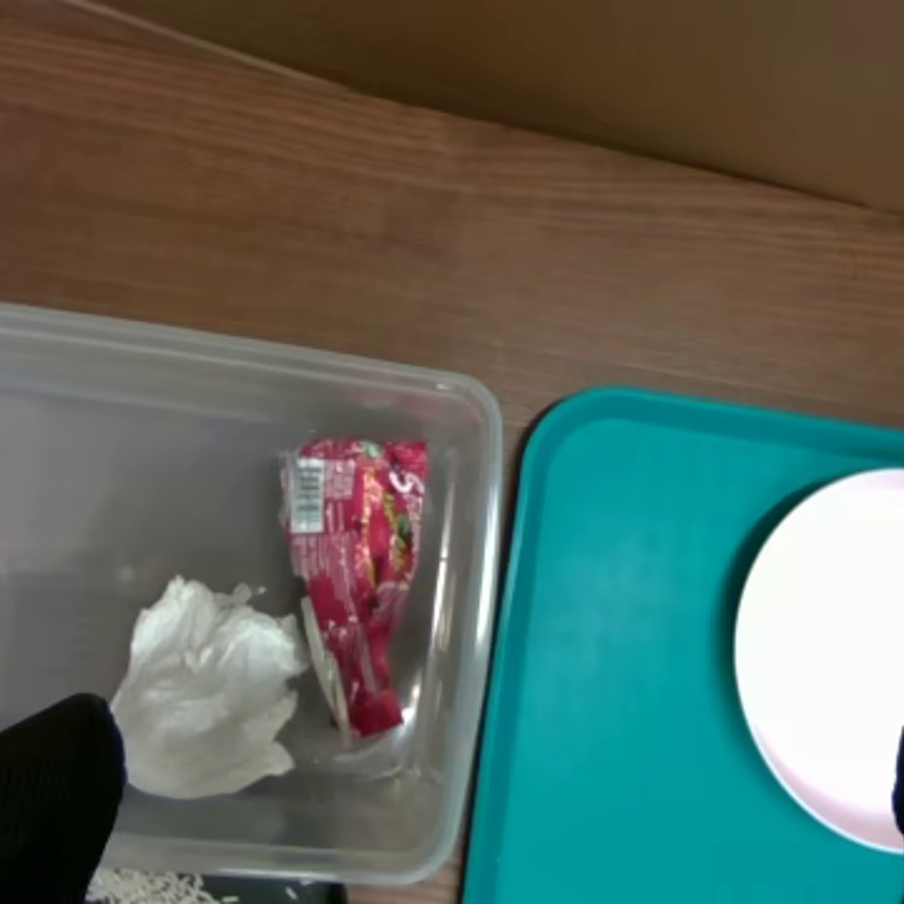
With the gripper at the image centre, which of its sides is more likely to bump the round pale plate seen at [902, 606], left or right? right
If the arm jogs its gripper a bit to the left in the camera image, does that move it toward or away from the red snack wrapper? toward
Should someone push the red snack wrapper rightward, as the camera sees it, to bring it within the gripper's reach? yes
